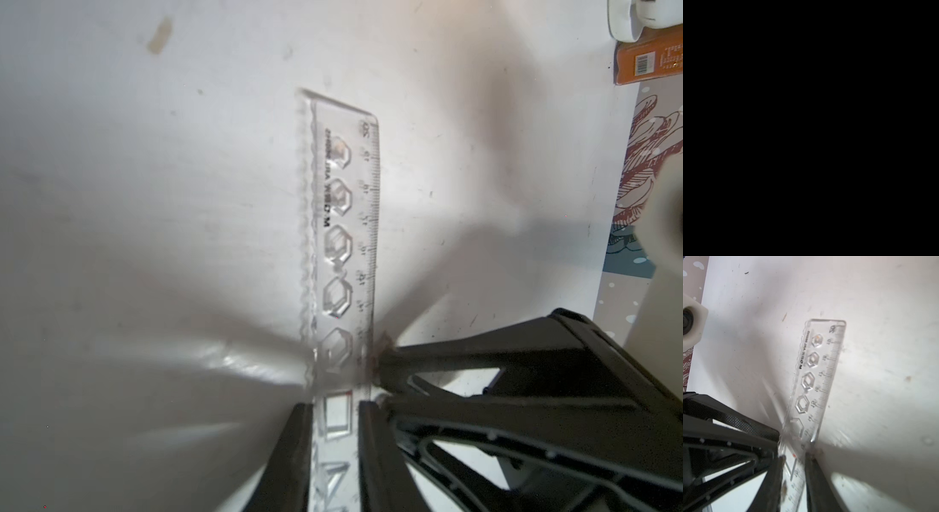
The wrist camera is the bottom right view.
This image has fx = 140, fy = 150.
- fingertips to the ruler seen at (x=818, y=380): 5.5 cm
